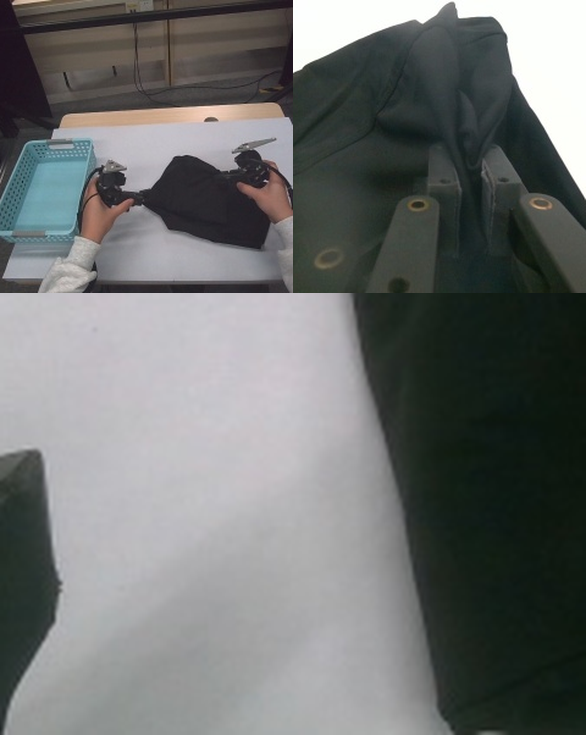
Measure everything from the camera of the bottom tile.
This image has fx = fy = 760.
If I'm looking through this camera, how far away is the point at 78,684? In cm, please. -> About 13.8 cm.
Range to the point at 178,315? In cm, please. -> Roughly 17.7 cm from the viewpoint.
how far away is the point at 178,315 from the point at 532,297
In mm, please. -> They're about 83 mm apart.
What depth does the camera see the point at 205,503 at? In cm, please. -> 15.8 cm from the camera.
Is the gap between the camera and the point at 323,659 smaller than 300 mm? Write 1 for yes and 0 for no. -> 1
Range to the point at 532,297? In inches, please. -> It's roughly 6.7 in from the lens.
